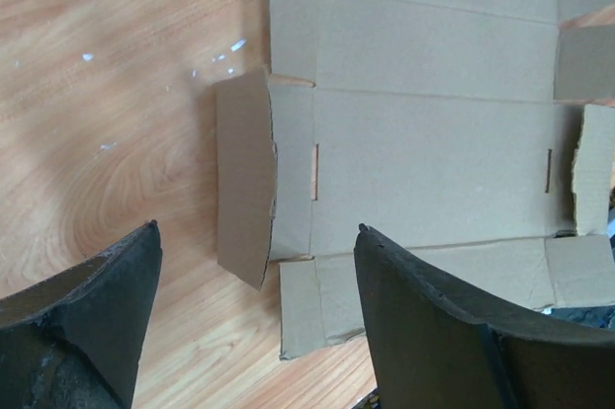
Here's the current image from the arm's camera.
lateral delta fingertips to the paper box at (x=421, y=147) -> right by 3.8 inches
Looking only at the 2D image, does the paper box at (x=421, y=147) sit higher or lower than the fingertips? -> higher
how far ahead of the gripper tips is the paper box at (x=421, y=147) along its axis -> around 3.7 inches
